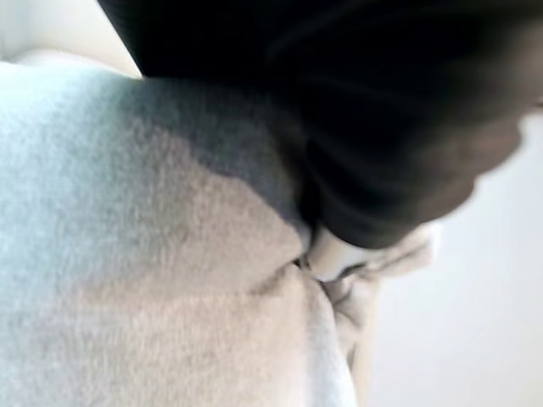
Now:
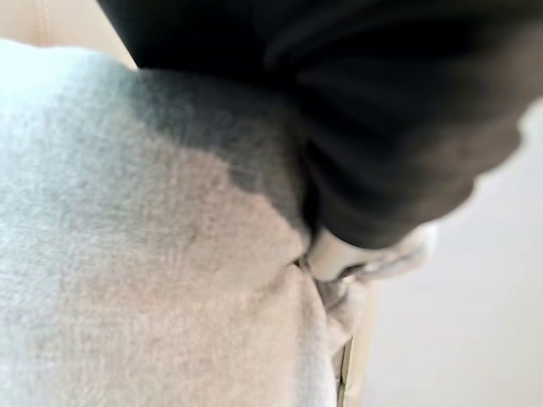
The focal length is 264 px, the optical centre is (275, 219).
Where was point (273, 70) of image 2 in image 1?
on the gripper
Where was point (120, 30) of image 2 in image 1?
on the gripper
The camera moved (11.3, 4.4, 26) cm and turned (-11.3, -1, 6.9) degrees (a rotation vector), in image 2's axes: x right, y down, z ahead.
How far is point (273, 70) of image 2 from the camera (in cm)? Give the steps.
Same point in image 1: it moves with the camera, so can't triangulate
Estimated depth ~ 6.5 cm
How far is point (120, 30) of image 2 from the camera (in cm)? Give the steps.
Same point in image 1: it moves with the camera, so can't triangulate
Estimated depth ~ 6.7 cm
